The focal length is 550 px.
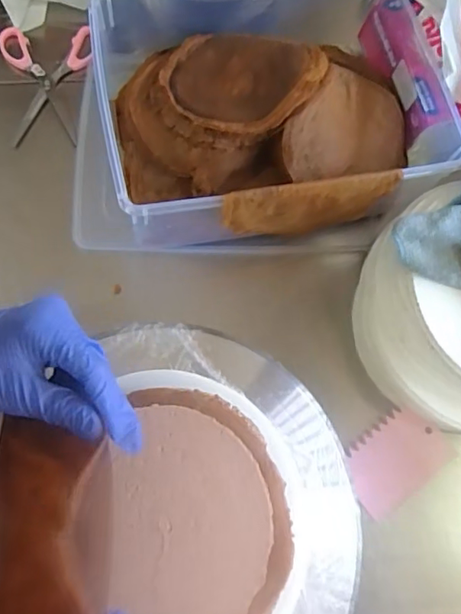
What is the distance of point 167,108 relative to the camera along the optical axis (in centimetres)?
59.1

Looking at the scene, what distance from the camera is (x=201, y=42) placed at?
2.079 ft

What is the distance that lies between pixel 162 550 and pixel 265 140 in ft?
1.29

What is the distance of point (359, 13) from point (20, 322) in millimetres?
611

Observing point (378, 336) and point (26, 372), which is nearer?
point (26, 372)

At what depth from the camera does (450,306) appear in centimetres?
51.3

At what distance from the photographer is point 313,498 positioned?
0.45 meters

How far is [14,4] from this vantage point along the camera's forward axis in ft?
2.31

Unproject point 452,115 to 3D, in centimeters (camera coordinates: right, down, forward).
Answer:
(25.0, -21.8, 60.8)

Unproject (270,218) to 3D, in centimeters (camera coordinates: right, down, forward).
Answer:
(4.1, -9.4, 56.3)

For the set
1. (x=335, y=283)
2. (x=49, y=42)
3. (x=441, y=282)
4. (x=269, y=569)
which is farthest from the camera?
(x=49, y=42)

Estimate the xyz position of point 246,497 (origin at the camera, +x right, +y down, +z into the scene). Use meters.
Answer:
(0.010, 0.133, 0.415)

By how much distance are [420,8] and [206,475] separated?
1.851 ft

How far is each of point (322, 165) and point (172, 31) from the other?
29.0 cm

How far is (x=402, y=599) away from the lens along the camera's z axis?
565 mm

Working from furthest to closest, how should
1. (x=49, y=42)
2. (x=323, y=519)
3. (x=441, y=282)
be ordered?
(x=49, y=42), (x=441, y=282), (x=323, y=519)

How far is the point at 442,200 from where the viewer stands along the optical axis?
0.55 metres

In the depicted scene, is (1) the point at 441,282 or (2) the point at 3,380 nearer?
(2) the point at 3,380

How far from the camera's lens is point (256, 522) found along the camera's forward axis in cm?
41.1

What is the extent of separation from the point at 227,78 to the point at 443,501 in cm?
50.2

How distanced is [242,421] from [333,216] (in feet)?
0.87

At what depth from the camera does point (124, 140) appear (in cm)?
64.4
